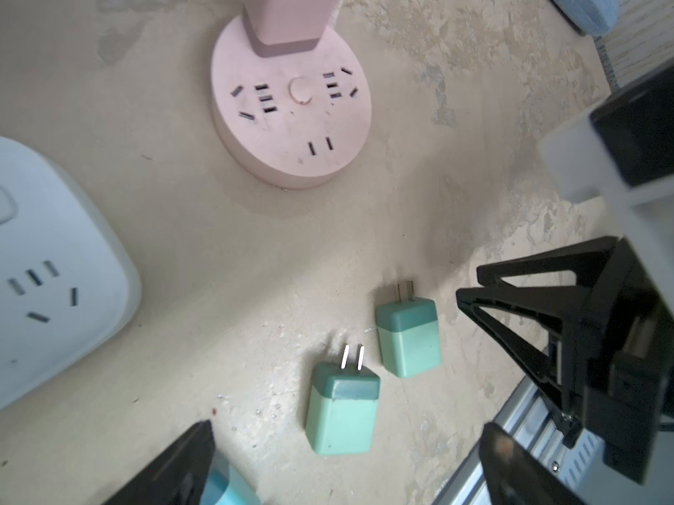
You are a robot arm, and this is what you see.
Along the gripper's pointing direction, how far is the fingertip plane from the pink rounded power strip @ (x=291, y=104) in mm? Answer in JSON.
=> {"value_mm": 129}
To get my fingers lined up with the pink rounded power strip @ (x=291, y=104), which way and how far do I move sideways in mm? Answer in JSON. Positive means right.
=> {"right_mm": -31}
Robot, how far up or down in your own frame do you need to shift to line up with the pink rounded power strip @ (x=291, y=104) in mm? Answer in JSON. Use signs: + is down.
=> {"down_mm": -82}
